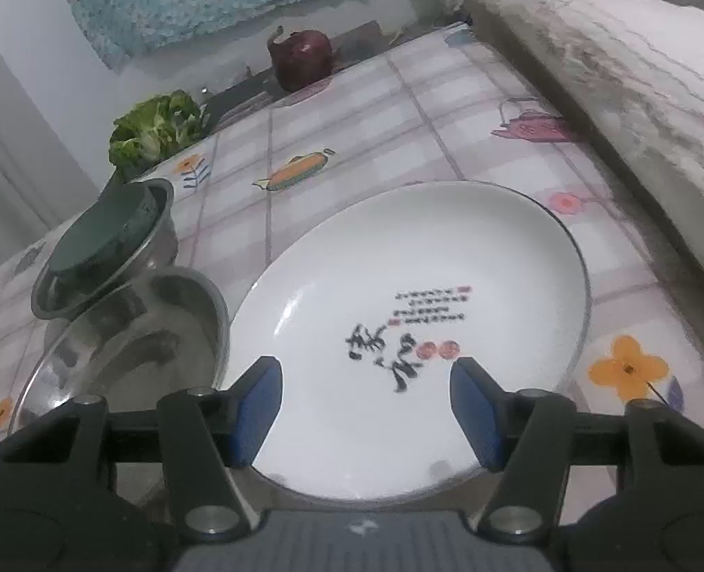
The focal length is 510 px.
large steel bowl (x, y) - [134, 337]
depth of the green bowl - 15.4 inches
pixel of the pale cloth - [702, 136]
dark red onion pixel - [302, 58]
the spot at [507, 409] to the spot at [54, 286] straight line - 17.4 inches
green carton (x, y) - Not in this picture
